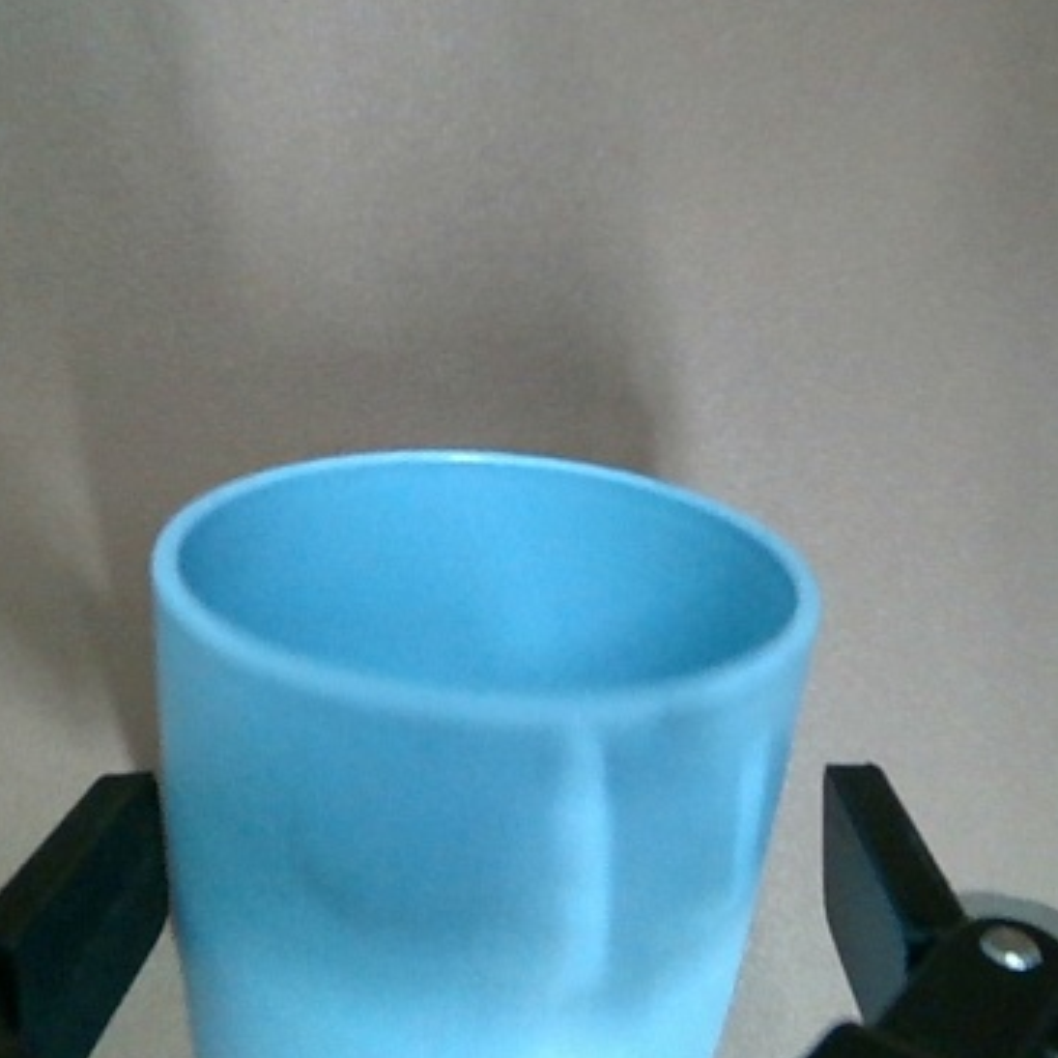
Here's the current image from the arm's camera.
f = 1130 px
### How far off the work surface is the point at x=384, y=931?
7.4 cm.

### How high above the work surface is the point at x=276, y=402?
0.0 cm.

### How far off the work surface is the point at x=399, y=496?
1.9 cm.

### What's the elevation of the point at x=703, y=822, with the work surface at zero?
7.2 cm.

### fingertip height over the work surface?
2.8 cm.

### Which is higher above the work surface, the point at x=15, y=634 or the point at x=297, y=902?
The point at x=297, y=902.

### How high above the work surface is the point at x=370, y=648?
2.0 cm.

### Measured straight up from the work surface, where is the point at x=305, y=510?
2.3 cm.

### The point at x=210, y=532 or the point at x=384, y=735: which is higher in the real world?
The point at x=384, y=735.

